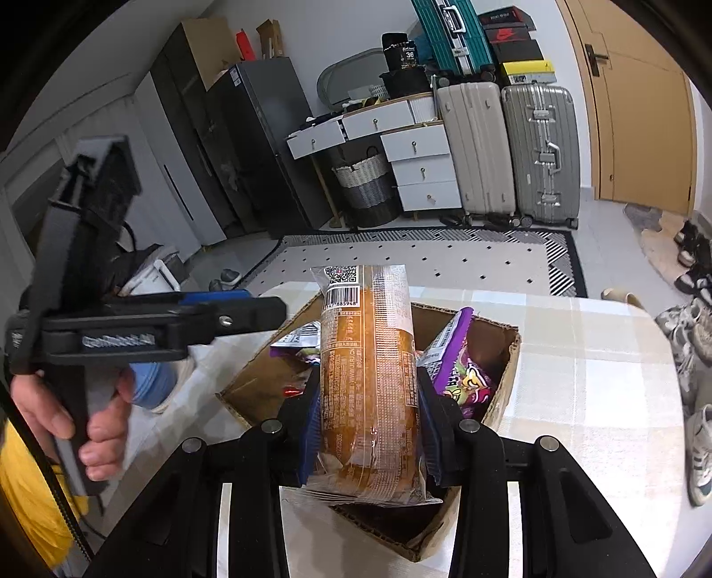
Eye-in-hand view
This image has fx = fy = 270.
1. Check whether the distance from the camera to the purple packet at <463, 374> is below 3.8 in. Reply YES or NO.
NO.
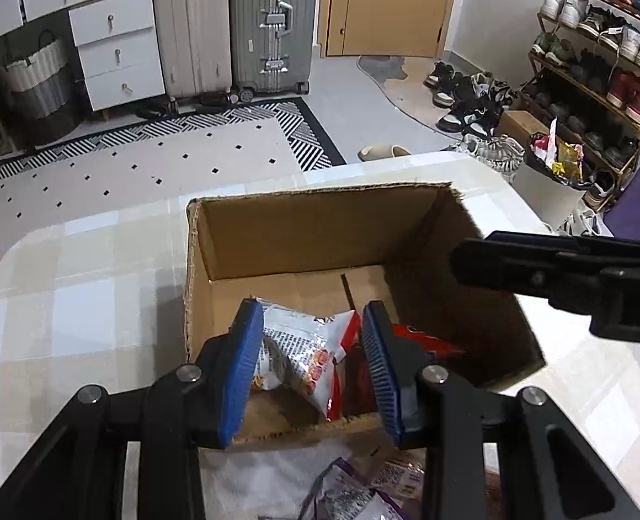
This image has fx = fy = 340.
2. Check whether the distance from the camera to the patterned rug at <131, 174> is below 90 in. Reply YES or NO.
YES.
